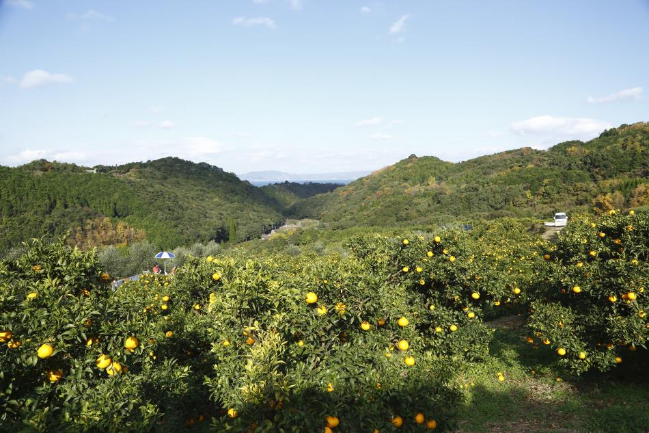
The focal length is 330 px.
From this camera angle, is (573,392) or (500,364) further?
(500,364)

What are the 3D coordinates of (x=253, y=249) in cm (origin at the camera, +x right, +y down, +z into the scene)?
(-1226, 563, 5697)

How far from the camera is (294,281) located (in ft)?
15.3

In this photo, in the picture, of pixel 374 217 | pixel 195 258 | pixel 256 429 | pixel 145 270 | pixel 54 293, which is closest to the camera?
pixel 256 429

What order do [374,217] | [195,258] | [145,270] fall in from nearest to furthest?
[195,258] → [145,270] → [374,217]

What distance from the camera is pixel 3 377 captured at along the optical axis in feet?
9.51

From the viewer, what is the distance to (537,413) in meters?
7.16

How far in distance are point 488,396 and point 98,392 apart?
8.27 metres

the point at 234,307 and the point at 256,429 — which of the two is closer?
the point at 256,429

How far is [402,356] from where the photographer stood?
4152 mm

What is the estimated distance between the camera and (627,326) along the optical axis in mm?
6133

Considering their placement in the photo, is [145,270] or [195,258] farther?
[145,270]

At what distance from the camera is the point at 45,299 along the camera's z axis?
3320 millimetres

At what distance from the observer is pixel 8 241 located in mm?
44562

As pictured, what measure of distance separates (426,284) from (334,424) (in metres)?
5.47

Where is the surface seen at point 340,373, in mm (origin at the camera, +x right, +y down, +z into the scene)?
(175, 1714, 3617)

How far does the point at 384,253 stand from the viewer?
7094mm

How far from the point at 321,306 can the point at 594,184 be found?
6347 cm

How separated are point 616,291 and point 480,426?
3.83m

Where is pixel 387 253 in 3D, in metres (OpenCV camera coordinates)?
(1.48, 0.87, 7.79)

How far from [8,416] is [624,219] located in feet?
35.1

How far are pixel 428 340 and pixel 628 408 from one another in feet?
12.6

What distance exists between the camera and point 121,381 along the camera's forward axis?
3.46 metres
